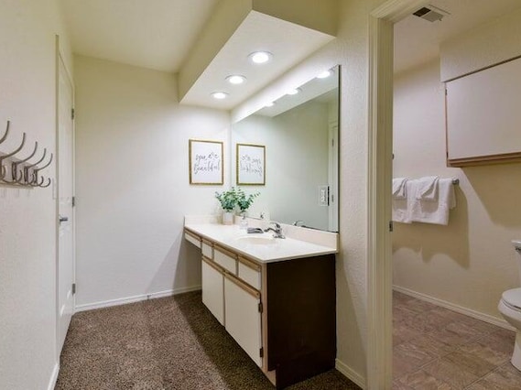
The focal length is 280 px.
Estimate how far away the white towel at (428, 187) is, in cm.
277.0
